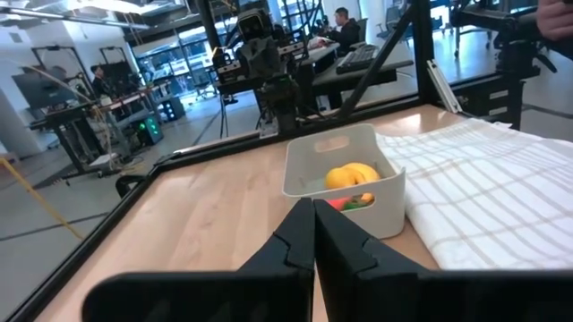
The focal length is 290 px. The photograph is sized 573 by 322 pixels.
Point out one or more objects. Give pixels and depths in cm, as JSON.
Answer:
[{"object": "tupperware", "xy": [308, 172], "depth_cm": 49.0}, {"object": "table", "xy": [206, 219], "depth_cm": 47.7}]

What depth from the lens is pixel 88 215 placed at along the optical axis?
273.6 cm

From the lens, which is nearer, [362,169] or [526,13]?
[362,169]

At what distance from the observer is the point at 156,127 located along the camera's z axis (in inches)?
176.62

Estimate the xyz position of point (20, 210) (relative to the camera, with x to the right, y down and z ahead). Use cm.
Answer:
(-310.7, 54.0, 331.4)

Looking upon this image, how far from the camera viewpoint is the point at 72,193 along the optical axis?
344.9cm

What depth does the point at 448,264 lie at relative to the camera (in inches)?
10.32

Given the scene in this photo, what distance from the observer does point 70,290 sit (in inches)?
15.52

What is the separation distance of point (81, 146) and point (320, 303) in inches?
181.35

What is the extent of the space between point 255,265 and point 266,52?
1.710ft

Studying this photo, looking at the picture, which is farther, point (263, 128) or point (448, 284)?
point (263, 128)

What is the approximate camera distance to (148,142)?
14.569ft

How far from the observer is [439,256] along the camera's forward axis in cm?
27.4

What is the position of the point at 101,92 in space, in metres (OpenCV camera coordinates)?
(-2.536, -0.968, 3.887)

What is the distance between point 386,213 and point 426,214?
4.8 centimetres

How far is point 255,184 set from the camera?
0.552 meters

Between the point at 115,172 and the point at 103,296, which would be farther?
the point at 115,172

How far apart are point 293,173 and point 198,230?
0.175m
